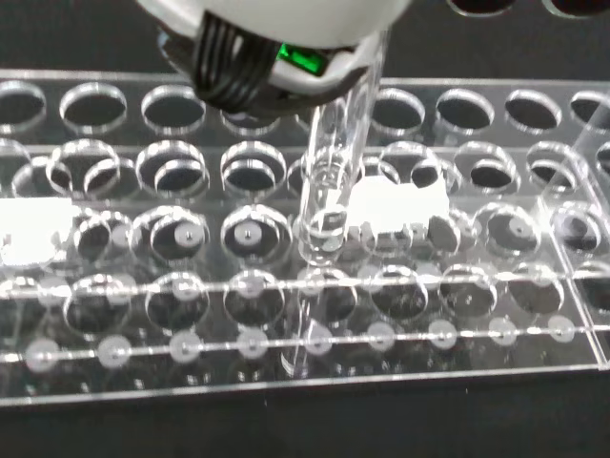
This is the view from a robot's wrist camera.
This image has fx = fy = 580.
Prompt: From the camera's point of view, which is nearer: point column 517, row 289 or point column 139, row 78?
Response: point column 139, row 78

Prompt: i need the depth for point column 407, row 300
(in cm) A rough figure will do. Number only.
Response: 23

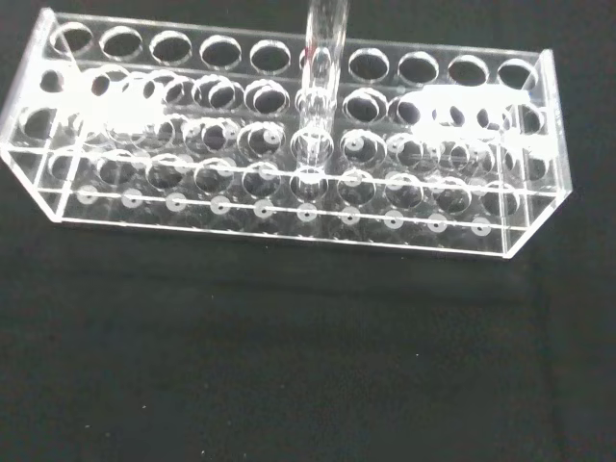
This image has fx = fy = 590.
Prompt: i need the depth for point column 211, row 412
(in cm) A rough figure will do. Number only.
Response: 28

